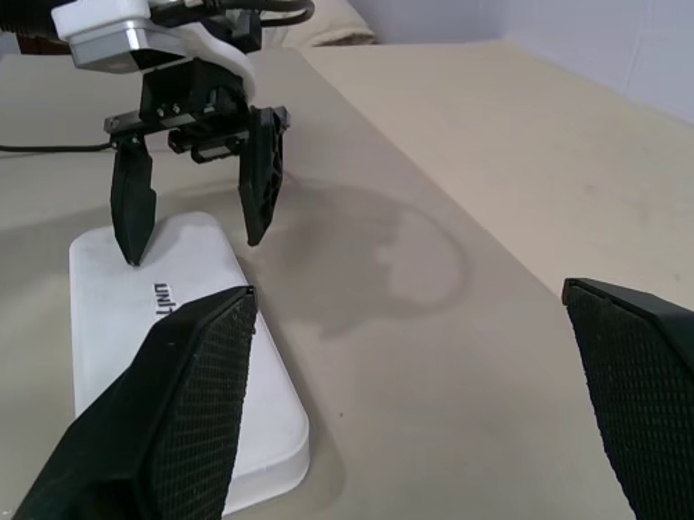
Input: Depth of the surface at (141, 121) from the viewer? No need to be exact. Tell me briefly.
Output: Roughly 30 cm from the viewpoint.
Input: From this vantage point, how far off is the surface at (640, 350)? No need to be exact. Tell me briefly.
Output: The surface at (640, 350) sits about 7 cm away.
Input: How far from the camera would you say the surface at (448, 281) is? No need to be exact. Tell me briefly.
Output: 34 cm or so.
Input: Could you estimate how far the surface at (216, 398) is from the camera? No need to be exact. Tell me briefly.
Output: Its depth is about 8 cm.
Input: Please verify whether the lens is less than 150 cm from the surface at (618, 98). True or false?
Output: true
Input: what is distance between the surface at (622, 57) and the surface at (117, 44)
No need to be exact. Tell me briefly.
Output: Straight line: 68 cm.
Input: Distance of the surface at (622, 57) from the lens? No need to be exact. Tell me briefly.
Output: About 69 cm from the camera.
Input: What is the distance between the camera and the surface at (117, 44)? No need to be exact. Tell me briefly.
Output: That's 23 cm.
